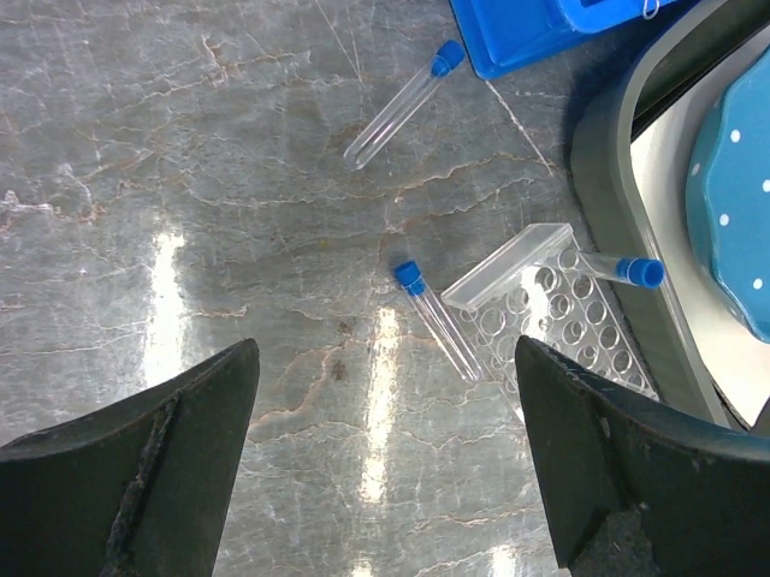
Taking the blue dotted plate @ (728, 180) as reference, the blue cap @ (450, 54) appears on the left side in the photo.
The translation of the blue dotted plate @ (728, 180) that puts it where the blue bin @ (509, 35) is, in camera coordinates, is 0.14 m to the left, 0.06 m up and 0.04 m back.
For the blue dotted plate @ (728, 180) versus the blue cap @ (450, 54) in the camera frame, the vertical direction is down.
